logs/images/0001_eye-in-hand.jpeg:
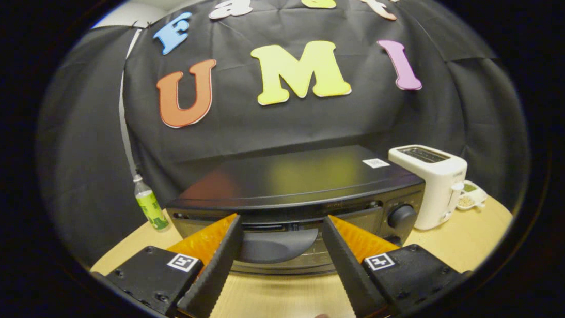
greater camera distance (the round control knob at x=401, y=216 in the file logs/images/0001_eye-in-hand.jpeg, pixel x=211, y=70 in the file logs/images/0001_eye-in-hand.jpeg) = Pixel x=211, y=70 in the file logs/images/0001_eye-in-hand.jpeg.
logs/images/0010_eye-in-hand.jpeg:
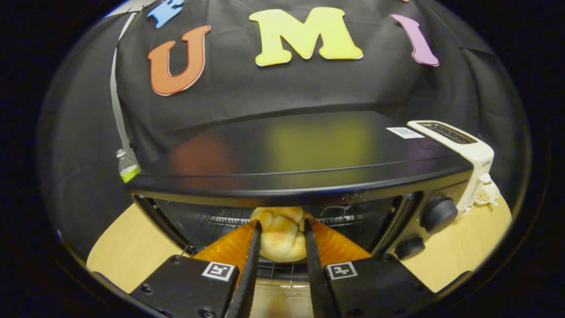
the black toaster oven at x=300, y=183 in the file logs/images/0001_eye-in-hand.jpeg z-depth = 0.197m.
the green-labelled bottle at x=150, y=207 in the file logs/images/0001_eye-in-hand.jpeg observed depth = 0.343m.
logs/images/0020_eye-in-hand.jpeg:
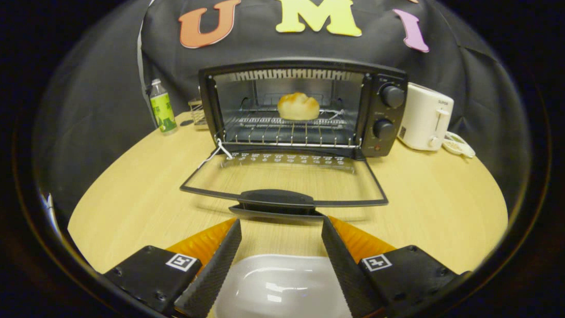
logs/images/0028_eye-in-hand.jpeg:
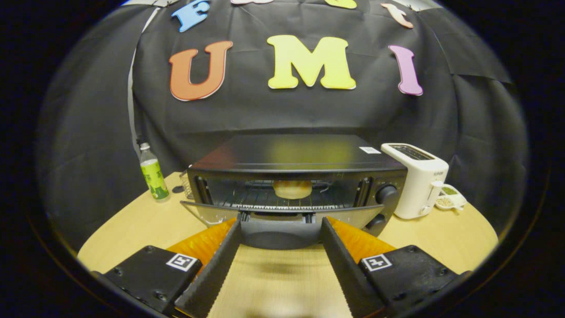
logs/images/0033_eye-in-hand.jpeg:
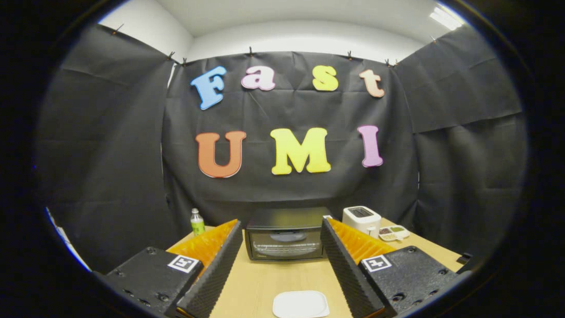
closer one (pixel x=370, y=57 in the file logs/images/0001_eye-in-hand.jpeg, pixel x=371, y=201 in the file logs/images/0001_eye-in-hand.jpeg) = Pixel x=371, y=201 in the file logs/images/0001_eye-in-hand.jpeg.
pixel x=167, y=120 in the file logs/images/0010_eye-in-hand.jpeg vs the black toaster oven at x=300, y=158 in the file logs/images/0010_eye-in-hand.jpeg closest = The black toaster oven at x=300, y=158 in the file logs/images/0010_eye-in-hand.jpeg.
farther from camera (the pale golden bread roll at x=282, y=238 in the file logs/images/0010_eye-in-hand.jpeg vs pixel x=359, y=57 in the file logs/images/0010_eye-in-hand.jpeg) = Pixel x=359, y=57 in the file logs/images/0010_eye-in-hand.jpeg.
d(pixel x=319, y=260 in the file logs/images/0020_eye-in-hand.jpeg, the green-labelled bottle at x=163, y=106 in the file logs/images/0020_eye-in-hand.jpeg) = 0.556m.
